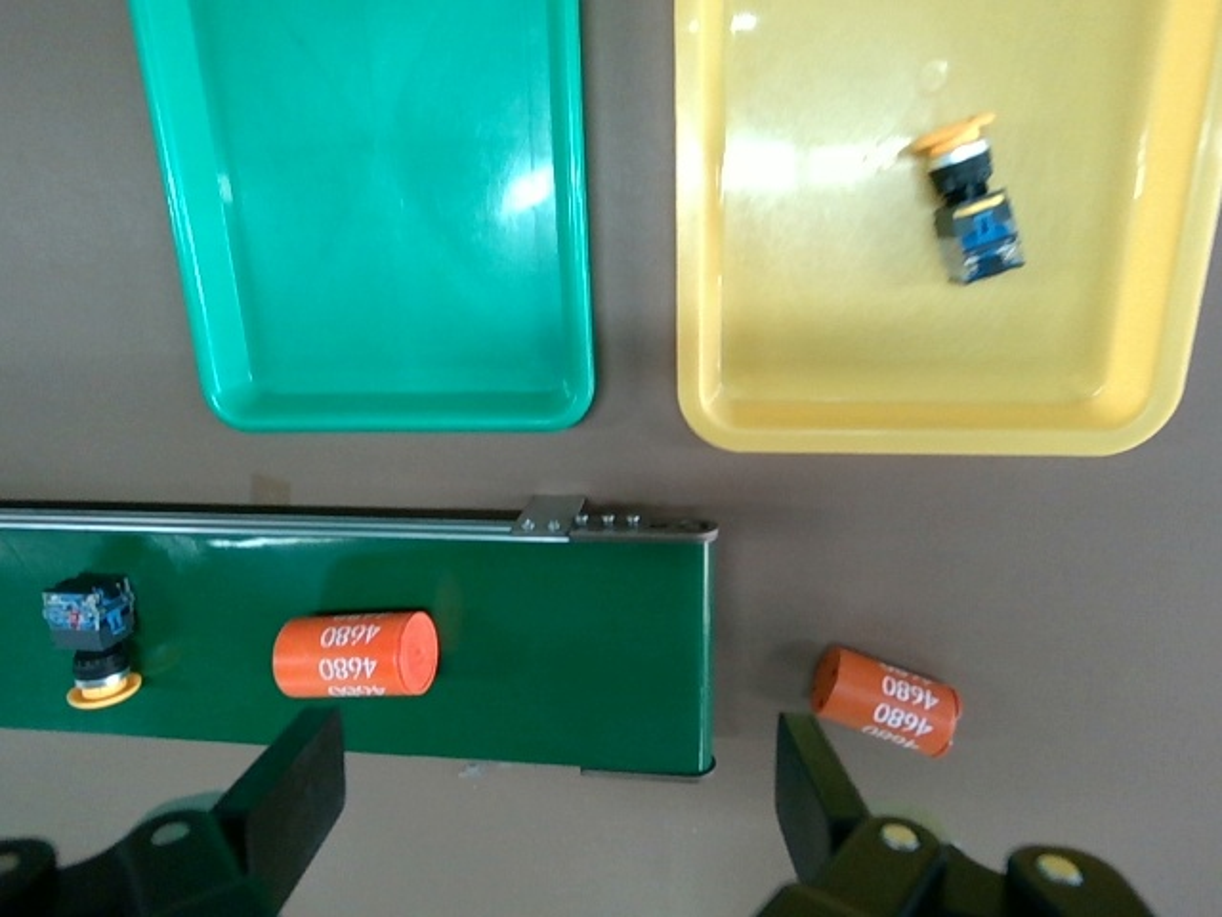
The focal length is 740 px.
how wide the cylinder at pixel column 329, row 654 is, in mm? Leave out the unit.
47

